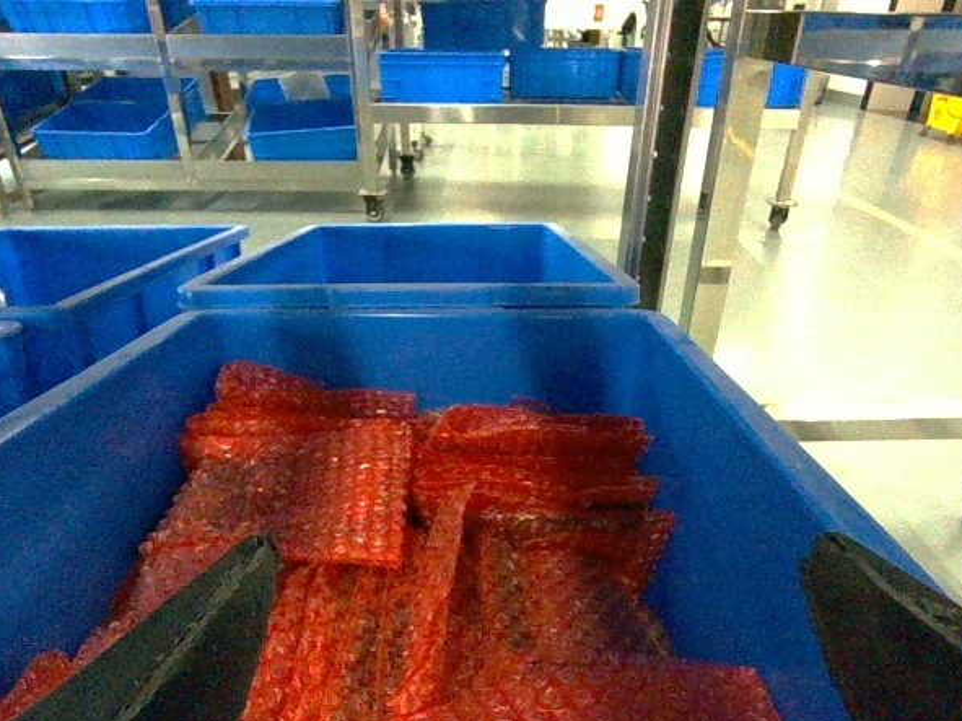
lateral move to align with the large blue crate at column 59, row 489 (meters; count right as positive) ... -0.21
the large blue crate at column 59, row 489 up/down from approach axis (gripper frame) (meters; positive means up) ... -0.12
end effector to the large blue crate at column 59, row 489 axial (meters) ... 0.16
